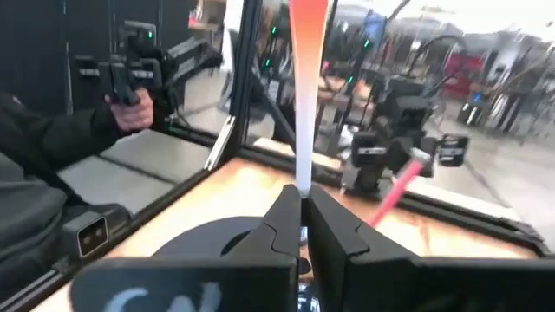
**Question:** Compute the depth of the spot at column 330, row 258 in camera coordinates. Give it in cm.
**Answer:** Approximately 7.1 cm

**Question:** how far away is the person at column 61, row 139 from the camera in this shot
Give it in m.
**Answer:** Approximately 0.601 m

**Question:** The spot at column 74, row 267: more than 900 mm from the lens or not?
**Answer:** No

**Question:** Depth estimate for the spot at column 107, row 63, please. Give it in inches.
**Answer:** Approximately 22.5 in

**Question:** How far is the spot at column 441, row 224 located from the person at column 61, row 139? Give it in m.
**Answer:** Approximately 0.833 m

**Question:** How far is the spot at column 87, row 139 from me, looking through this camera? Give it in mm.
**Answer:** Approximately 614 mm

